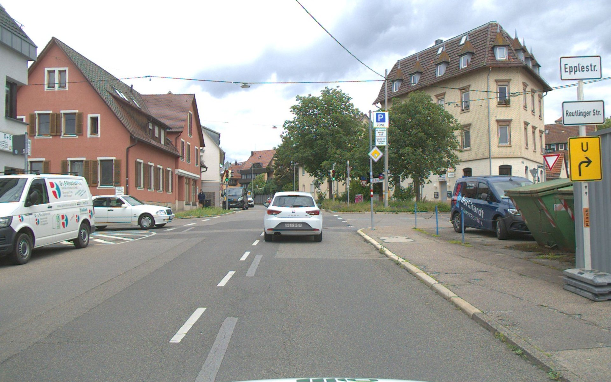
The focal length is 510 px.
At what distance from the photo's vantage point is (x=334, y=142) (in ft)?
162

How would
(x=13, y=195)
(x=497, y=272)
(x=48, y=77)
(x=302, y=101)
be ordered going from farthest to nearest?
(x=302, y=101) > (x=48, y=77) > (x=13, y=195) > (x=497, y=272)

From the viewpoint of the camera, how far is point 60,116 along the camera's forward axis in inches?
1214

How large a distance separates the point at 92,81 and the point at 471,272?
2885cm

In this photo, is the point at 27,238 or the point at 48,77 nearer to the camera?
the point at 27,238

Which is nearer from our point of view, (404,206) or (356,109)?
(404,206)

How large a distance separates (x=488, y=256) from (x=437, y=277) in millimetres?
2554

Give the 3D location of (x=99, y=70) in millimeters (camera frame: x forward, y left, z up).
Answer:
(36220, 14892, 7906)

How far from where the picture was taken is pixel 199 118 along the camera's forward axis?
150ft

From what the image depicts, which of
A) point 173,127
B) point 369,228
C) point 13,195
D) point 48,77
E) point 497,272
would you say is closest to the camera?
point 497,272

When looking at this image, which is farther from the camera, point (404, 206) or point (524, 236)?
point (404, 206)

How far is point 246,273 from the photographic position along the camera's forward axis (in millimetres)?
9393

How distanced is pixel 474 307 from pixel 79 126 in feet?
96.3

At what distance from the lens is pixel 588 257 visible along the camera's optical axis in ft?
25.7

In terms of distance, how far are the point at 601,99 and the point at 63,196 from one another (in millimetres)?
12113

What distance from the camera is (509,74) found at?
4385 centimetres

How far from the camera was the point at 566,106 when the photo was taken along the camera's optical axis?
7.10 metres

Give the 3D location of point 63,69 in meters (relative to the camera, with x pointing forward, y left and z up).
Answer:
(31.01, 14.89, 6.79)

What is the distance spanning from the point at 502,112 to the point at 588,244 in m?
38.5

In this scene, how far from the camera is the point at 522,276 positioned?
839cm

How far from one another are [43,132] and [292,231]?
2446 cm

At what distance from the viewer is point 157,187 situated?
35.4 metres

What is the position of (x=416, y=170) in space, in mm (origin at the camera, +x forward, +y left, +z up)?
(36248, -7470, 1191)
